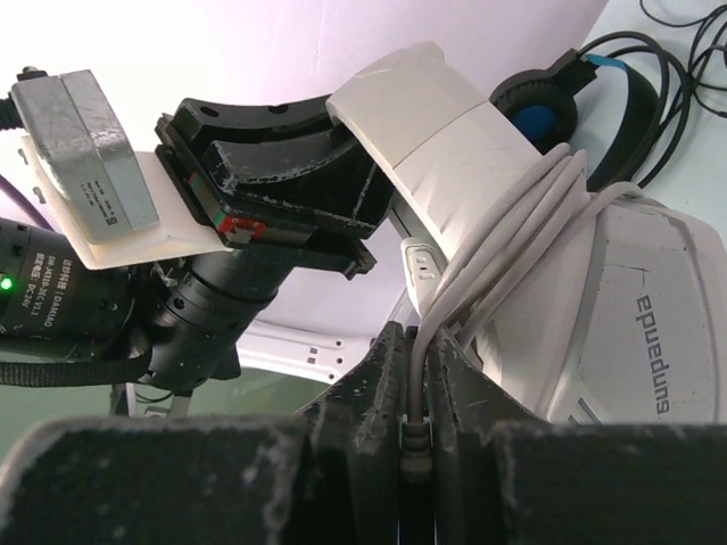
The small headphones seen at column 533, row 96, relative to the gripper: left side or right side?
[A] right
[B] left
A
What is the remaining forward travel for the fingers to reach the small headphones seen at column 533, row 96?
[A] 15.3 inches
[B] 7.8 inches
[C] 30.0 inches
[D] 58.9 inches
A
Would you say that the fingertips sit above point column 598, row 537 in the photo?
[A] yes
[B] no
A
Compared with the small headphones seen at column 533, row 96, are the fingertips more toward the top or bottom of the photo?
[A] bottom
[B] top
A
